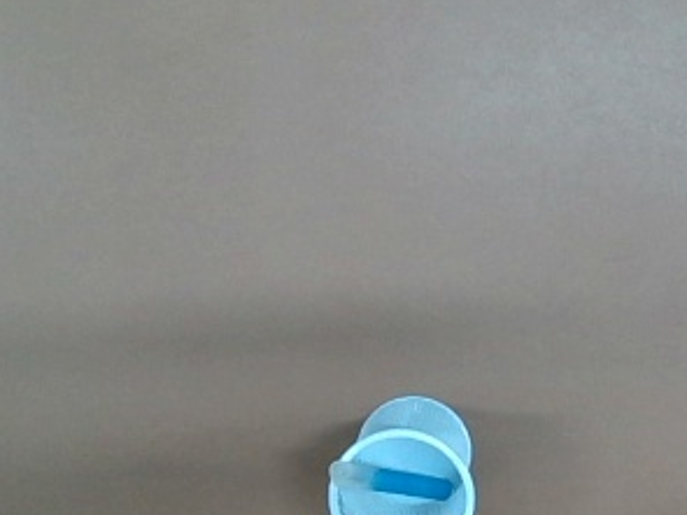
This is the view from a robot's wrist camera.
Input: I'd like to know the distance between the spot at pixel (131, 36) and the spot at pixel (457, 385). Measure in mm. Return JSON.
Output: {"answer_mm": 318}
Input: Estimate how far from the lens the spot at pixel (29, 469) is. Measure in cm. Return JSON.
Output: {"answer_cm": 67.8}
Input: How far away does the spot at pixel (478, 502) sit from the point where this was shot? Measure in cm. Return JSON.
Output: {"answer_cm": 63.5}
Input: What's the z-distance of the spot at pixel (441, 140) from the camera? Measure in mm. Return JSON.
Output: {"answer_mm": 617}
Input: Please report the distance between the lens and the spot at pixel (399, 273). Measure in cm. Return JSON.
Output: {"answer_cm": 62.8}
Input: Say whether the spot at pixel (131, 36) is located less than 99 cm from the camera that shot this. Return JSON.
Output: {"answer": true}
